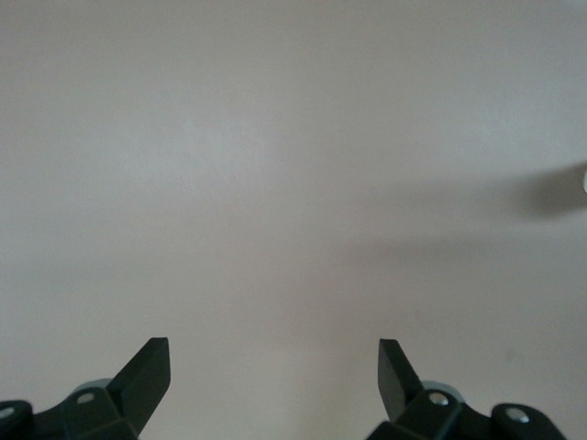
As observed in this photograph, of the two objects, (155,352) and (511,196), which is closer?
(155,352)

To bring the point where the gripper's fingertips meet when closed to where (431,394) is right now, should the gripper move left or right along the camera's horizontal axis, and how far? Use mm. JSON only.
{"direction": "right", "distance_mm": 51}

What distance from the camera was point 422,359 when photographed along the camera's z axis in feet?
2.078

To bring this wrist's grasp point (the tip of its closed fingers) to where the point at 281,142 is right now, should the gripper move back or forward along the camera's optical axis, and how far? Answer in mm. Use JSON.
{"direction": "forward", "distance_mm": 429}

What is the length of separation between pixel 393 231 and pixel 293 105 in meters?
0.269

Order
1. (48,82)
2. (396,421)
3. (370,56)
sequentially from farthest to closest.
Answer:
(48,82) → (370,56) → (396,421)

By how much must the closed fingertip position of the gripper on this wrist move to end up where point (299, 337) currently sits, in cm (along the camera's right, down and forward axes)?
(1.6, 14.3, 47.7)

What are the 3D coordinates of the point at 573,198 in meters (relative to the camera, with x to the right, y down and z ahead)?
(0.454, -0.042, 0.576)

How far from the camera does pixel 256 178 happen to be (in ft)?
1.983

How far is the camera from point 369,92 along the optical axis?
573 millimetres

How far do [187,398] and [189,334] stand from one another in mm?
132

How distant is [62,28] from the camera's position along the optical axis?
0.589m

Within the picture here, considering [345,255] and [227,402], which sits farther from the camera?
[227,402]

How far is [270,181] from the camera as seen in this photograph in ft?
1.980

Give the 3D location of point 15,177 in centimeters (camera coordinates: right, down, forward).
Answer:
(-50.4, -8.4, 63.1)

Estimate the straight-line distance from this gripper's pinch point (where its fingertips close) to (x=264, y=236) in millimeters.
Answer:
458

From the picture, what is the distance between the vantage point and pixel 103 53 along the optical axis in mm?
590

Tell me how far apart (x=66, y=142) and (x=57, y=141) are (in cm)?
1.7

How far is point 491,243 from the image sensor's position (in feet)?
1.954

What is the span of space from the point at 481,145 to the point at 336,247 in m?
0.289

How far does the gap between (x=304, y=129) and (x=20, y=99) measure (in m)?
0.494

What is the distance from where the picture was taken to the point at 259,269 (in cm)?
62.8

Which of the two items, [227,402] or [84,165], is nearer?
[84,165]

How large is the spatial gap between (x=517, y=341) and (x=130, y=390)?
686 mm

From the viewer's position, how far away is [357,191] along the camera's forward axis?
0.597 meters

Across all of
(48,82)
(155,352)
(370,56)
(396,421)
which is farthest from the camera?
(48,82)

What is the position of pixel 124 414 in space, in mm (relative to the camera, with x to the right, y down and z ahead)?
(-56, 62, 115)
